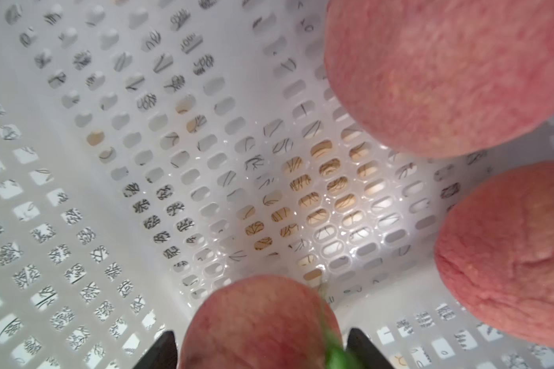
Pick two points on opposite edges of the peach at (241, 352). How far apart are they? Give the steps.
True size ≈ 4.8 cm
Endpoints: (181, 352), (324, 352)
Size in pixels = 324 − 181 = 143 px
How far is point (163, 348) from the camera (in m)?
0.08
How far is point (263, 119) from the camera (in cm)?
12.7
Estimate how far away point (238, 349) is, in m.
0.08
